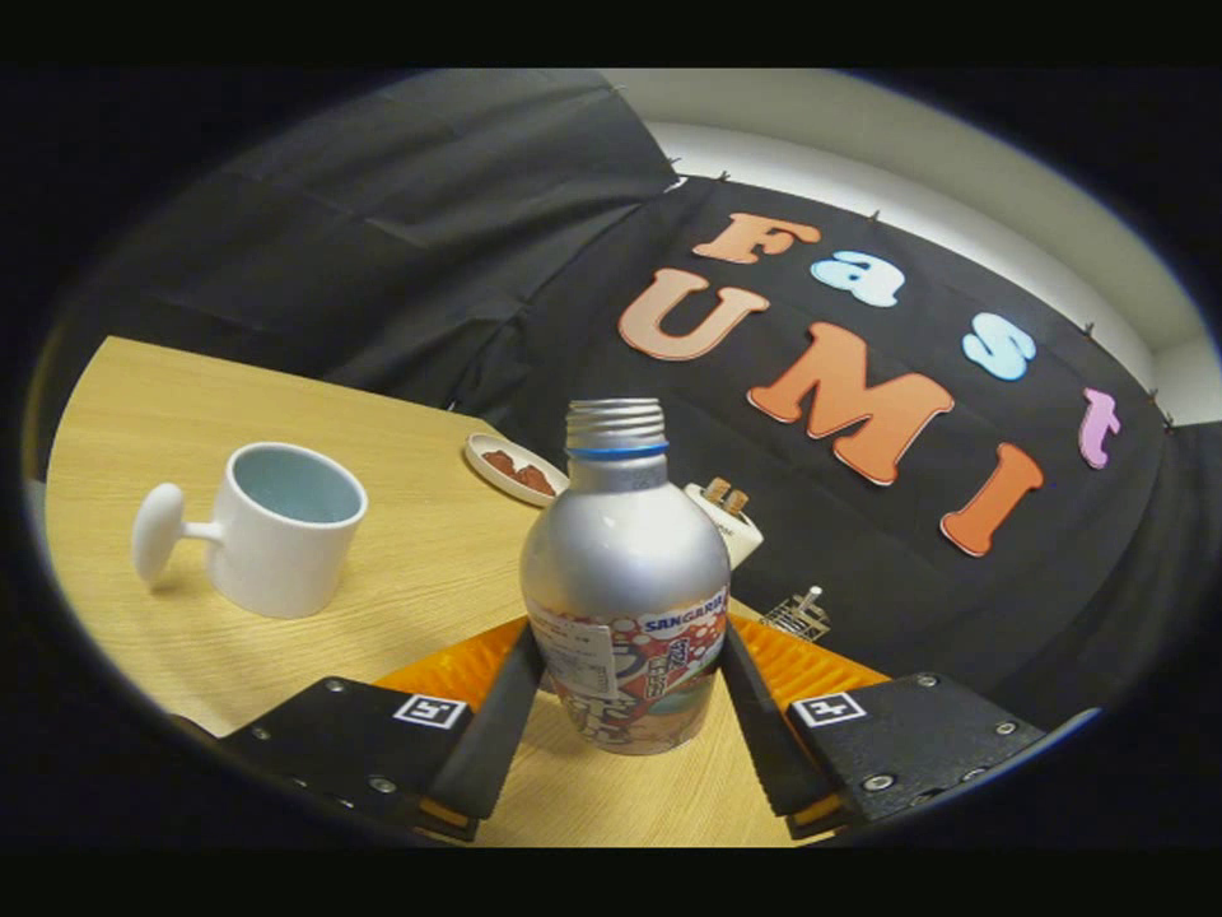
- the silver bottle at (x=629, y=561) grip opening: 5.7 centimeters
- farther from lens, the silver bottle at (x=629, y=561) or the white cup at (x=284, y=530): the white cup
- farther from viewpoint the orange ribbed coaster at (x=814, y=656) vs the wooden table at (x=429, y=573): the wooden table
